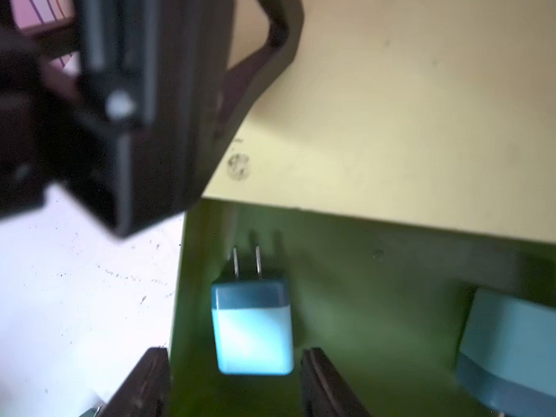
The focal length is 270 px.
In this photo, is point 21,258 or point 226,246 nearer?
point 226,246

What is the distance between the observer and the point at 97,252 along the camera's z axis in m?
0.320

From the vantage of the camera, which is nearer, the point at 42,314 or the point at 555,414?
the point at 555,414

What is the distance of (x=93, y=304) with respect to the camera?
12.15 inches

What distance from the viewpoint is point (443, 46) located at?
10.0 centimetres

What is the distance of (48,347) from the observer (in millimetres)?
302

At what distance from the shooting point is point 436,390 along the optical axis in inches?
6.31

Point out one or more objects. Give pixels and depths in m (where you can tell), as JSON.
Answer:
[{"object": "teal plug", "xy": [252, 328], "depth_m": 0.137}, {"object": "olive drawer", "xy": [386, 325]}]

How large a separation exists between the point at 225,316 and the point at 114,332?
0.253 metres

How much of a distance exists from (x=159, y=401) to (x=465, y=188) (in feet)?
0.394

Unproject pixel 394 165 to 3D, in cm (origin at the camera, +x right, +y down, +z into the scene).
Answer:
(3.9, -1.4, 10.0)

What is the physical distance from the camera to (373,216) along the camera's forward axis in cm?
10.0

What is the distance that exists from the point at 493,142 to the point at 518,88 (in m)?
0.017

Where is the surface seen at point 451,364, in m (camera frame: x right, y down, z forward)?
(0.093, 0.080, 0.160)

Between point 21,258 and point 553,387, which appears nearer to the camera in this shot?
point 553,387

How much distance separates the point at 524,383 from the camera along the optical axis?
0.123 meters

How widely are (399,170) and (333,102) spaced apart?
32 mm

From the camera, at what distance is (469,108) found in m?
0.099
